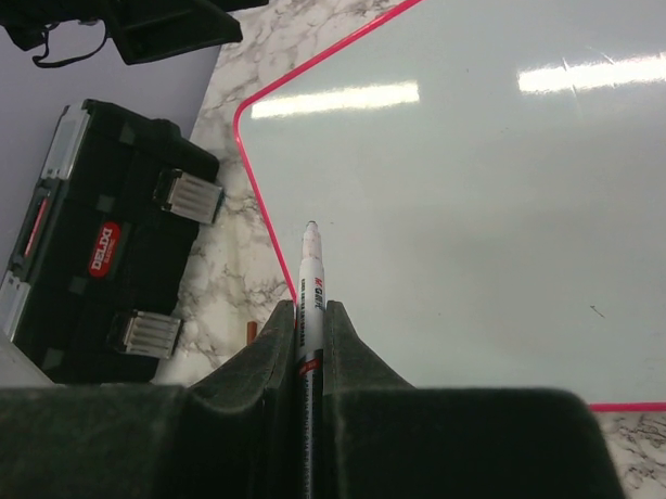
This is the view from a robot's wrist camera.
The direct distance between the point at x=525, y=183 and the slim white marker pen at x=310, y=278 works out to 7 inches.
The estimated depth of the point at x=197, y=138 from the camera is 32 inches.
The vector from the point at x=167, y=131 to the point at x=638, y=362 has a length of 25 inches.
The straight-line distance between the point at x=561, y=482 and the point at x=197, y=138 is 34 inches.
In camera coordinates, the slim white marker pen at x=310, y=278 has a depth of 6 inches.
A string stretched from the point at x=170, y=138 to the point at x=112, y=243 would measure 7 inches.
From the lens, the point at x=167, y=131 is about 25 inches away.
